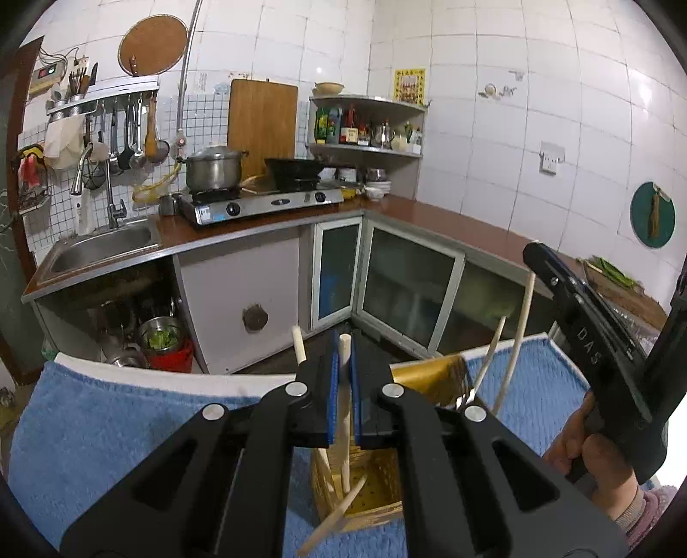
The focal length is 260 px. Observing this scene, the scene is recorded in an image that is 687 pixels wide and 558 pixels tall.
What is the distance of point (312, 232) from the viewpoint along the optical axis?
3.731 feet

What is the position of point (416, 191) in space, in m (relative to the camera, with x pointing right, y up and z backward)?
(0.493, 0.551, -1.672)

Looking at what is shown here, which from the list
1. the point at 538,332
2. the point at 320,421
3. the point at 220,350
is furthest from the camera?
the point at 220,350

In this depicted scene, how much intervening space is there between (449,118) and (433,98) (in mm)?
185

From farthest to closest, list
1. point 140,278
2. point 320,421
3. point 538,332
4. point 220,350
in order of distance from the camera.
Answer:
point 220,350, point 538,332, point 140,278, point 320,421

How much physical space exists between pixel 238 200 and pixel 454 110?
135.2 cm

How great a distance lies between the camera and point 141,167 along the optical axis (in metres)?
0.858

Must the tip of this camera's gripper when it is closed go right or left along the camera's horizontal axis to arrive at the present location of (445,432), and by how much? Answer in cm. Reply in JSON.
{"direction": "right", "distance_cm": 3.1}

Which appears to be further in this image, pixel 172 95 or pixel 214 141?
pixel 214 141

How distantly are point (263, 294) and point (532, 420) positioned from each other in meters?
1.086

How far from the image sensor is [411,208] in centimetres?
144.3

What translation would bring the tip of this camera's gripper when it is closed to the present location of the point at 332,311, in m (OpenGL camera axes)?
(-0.058, -0.175, -1.335)

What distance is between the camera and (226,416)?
0.210ft

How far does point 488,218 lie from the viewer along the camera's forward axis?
137.3 centimetres

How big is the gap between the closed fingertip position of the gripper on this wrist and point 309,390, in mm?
53

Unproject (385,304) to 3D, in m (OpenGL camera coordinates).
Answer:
(0.228, -0.162, -1.416)

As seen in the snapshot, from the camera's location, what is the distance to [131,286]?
0.706m

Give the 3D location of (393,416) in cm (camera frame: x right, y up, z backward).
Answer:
(1.5, -4.3, -7.0)

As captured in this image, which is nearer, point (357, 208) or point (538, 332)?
point (538, 332)

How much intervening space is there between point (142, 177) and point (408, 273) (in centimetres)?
138.4

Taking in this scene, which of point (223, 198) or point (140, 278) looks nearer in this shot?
point (140, 278)

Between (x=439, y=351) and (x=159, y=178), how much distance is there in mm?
1623

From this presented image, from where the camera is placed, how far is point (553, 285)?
0.130 m

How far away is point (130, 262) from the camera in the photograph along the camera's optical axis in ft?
2.021

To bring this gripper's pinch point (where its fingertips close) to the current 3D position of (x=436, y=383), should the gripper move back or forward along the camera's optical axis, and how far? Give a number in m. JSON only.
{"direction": "forward", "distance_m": 0.053}

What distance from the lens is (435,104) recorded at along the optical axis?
136.8 centimetres

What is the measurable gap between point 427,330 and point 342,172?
44.03 inches
